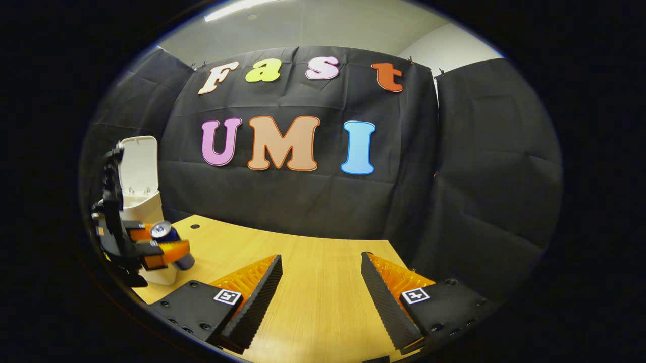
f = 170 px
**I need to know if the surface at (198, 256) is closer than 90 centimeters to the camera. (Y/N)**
Y.

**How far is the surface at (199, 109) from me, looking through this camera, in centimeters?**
71.6

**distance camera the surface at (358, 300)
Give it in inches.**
14.0

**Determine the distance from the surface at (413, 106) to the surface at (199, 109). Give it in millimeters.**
1287

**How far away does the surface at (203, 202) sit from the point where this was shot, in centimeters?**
81.8

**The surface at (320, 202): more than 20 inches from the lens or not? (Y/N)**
Y.

